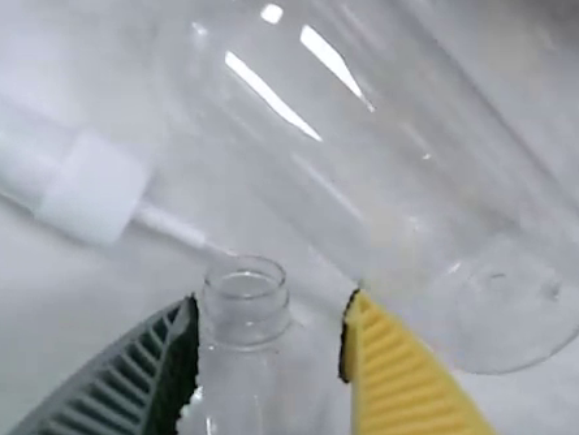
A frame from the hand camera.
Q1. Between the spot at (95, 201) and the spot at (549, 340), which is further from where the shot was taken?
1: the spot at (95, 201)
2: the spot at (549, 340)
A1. 2

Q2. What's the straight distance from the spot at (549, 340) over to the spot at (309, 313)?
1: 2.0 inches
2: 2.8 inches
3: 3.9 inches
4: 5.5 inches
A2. 2

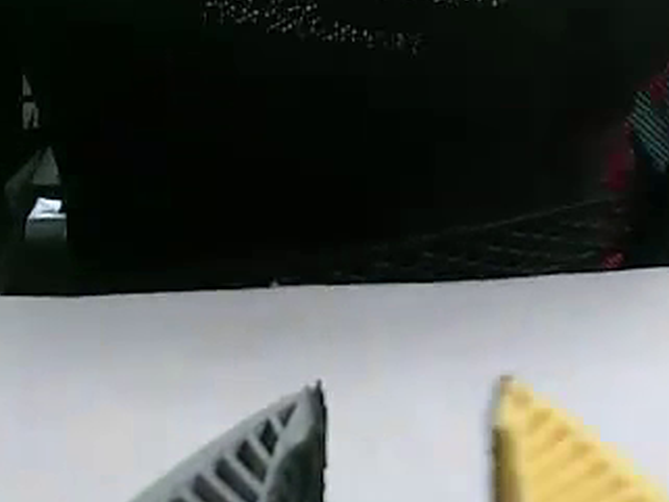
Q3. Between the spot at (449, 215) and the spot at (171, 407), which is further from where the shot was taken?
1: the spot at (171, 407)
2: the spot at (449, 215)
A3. 2

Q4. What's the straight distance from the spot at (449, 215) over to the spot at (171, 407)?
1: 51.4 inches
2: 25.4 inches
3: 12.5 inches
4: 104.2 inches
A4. 3

